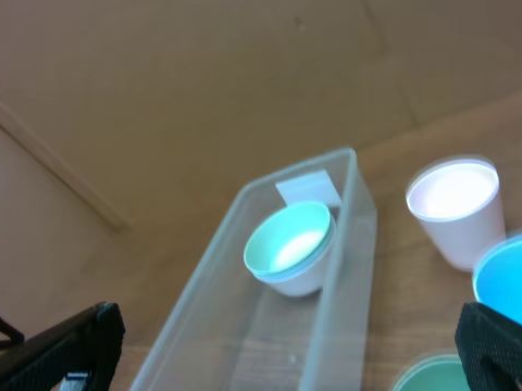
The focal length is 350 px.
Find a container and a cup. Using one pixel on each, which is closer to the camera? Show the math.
Container: pixel (248, 338), depth: about 42.6 cm
Cup: pixel (454, 194), depth: about 34.1 cm
Comparison: 34.1 < 42.6
Closer: cup
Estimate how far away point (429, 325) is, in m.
0.32
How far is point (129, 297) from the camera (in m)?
0.68
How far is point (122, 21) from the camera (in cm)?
61.3
